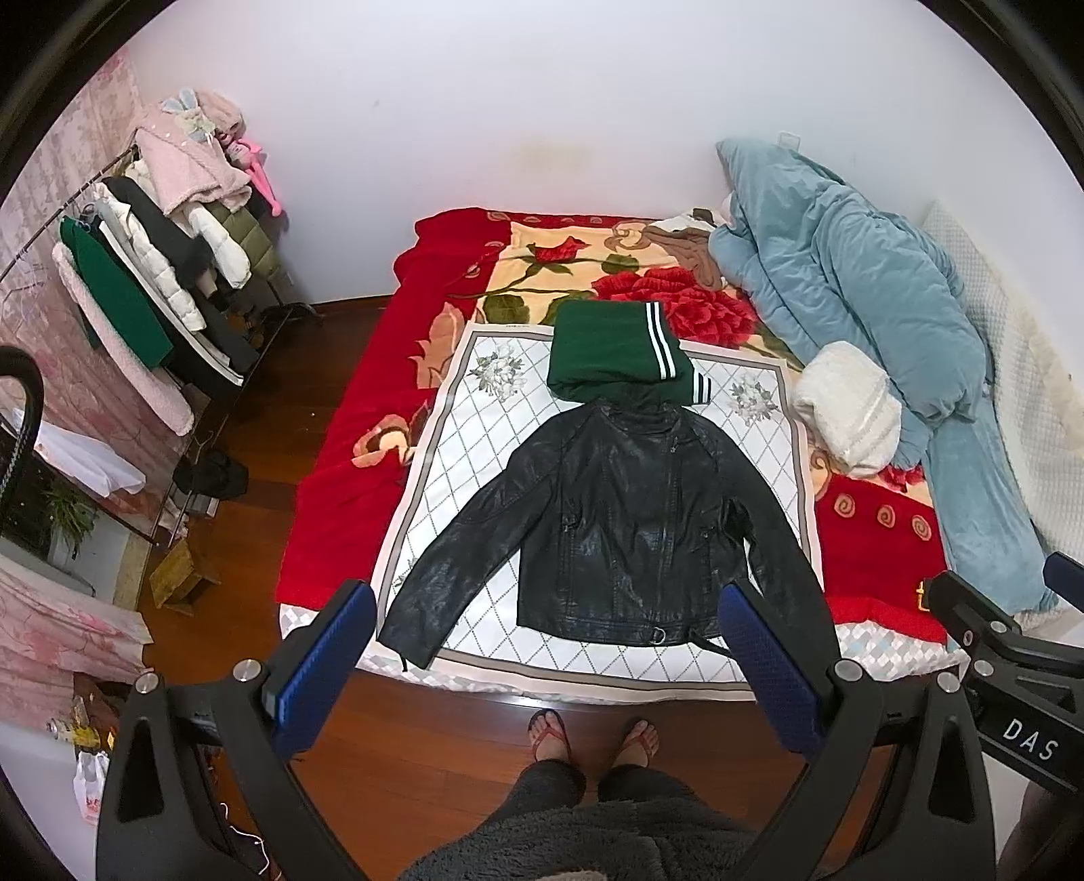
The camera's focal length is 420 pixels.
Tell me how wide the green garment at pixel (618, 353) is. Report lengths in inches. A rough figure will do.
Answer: 11
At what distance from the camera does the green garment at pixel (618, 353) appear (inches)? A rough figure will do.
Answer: 33
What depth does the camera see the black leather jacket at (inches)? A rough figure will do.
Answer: 29
